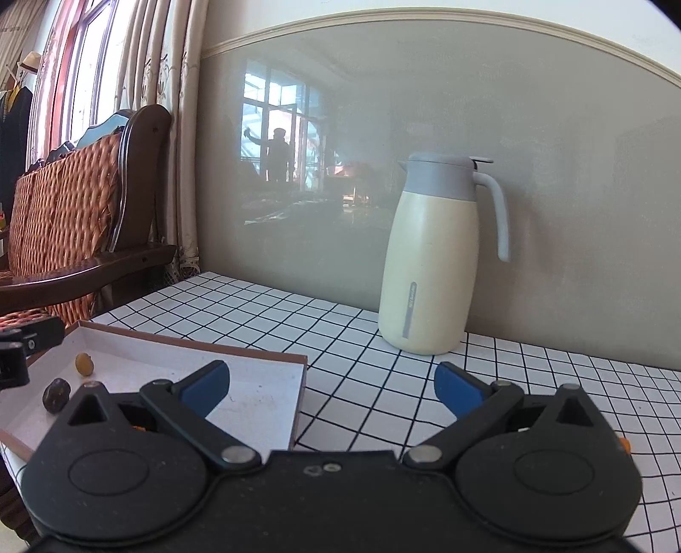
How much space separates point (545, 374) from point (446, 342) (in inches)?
6.43

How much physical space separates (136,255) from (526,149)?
2.472ft

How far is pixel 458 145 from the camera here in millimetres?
453

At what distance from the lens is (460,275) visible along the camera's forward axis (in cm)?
38.9

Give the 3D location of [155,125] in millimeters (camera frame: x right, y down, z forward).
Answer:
(-406, -374, 573)

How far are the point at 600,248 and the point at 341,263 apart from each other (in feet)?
1.57

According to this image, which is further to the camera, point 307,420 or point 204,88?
point 204,88

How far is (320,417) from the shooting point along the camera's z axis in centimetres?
30.8

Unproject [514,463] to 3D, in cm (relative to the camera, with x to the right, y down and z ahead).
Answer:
(3.6, 3.5, 4.9)

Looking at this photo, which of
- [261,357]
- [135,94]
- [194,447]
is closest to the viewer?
[194,447]

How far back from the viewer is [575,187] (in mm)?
385

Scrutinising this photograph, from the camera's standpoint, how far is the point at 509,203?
44.4 cm

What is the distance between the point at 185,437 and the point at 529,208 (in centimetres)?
53.5

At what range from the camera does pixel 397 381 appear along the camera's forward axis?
14.62 inches

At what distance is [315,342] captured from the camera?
1.480 ft

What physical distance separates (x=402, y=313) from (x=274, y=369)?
18.5cm

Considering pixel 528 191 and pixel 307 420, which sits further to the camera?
pixel 528 191

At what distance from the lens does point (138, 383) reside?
12.25 inches

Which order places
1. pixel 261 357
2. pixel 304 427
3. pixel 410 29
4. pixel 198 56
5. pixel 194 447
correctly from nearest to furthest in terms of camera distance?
1. pixel 194 447
2. pixel 304 427
3. pixel 261 357
4. pixel 410 29
5. pixel 198 56

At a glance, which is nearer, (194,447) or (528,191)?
(194,447)

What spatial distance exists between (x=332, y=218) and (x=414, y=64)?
12.87 inches

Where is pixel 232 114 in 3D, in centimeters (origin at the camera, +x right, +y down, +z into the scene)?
(-22.5, -38.8, 60.7)

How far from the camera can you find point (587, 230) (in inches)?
15.49
